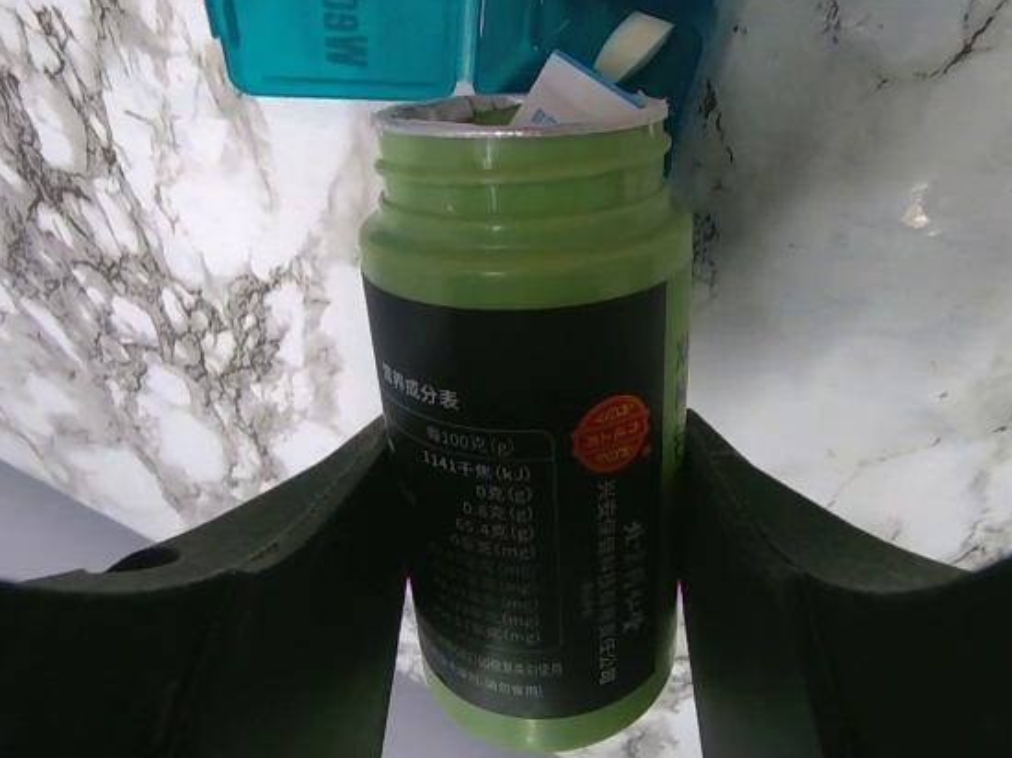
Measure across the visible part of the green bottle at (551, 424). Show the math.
True size ≈ 4.6 cm
Edges: (387, 424), (685, 424)
Size in pixels = 685 - 387 = 298 px
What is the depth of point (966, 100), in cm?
12.2
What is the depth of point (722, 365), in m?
0.185
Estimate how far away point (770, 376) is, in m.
0.181
